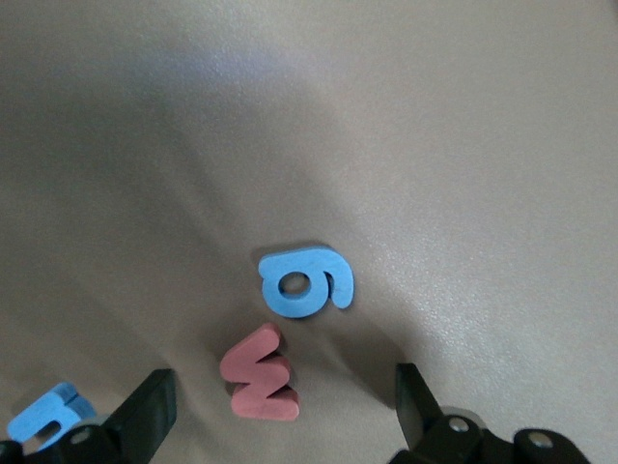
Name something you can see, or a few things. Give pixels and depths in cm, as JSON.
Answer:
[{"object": "blue letter", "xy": [306, 280], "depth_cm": 14.1}, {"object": "red letter", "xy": [261, 386], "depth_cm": 13.7}]

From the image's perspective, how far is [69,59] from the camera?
0.438 ft

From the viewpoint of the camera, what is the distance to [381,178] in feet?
0.456

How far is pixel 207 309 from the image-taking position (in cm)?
14.2

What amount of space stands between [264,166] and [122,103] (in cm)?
5.6

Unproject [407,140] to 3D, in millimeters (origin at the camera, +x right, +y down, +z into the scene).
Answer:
(35, -34, 138)

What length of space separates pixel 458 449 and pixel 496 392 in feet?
0.212

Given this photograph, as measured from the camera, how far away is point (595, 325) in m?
0.146

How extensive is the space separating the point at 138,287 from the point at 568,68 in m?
0.180

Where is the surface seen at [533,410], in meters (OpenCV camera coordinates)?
(0.089, 0.071, 0.148)

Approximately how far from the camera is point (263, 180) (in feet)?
0.454

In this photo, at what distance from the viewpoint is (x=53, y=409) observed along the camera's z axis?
0.136 m

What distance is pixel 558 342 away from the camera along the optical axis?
0.478 feet

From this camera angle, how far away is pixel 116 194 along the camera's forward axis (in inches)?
5.42

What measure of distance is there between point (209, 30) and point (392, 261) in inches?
4.24
